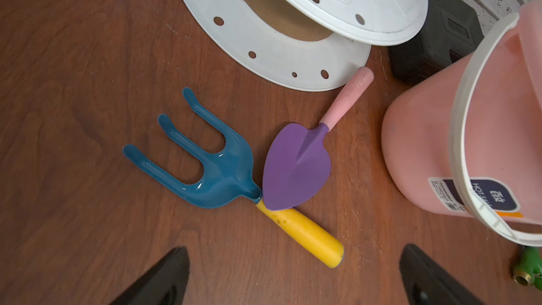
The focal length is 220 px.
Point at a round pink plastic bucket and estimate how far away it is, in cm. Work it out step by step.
Location: (499, 118)
Edge pixels: (499, 21), (499, 233)
Span in the image = 233 - 21 = 212 px
Physical span ~ 17.8 cm
Distance = focal length * physical span / span in the image = 220 * 17.8 / 212 = 18.5 cm
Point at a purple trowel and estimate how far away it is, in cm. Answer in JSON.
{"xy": [297, 170], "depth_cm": 23.2}
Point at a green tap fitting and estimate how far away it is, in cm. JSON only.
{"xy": [532, 273], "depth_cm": 38.5}
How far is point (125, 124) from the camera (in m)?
0.179
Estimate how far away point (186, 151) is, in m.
0.195
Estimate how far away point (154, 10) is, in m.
0.211
